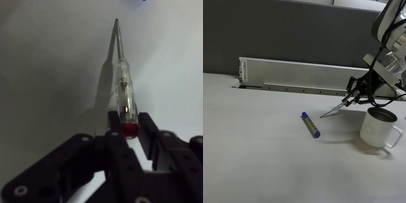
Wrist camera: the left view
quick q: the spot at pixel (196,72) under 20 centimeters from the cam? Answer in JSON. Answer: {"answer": false}
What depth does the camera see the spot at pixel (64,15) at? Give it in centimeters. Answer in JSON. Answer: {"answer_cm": 20.7}
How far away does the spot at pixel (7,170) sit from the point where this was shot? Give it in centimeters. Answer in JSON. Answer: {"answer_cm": 15.7}
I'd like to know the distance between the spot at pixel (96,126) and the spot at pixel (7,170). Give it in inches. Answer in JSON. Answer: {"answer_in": 3.4}
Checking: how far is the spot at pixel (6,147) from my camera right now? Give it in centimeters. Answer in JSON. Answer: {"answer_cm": 15.9}
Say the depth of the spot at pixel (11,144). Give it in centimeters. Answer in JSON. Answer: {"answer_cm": 16.2}
